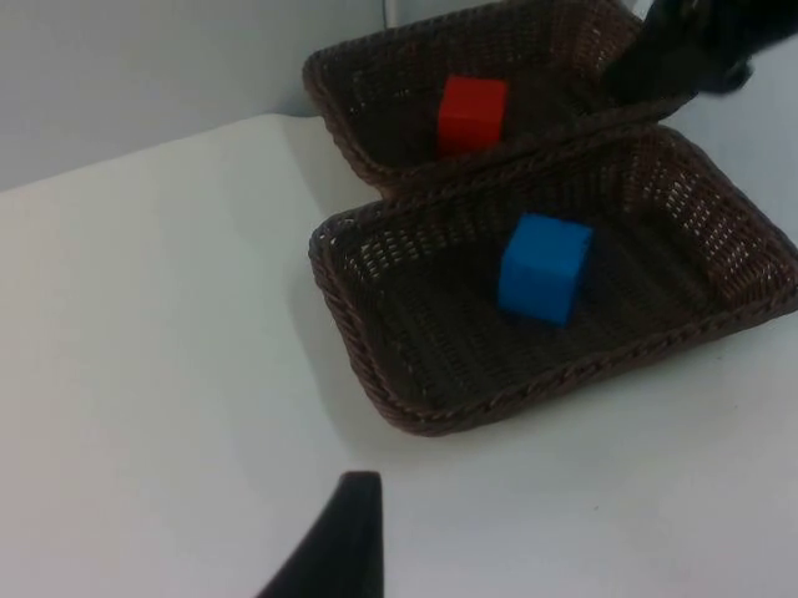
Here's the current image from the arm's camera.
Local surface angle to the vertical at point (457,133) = 1 degree
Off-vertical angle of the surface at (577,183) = 17 degrees
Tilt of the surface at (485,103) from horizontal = 2 degrees
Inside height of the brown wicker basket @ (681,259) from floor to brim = 2in
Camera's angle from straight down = 41 degrees
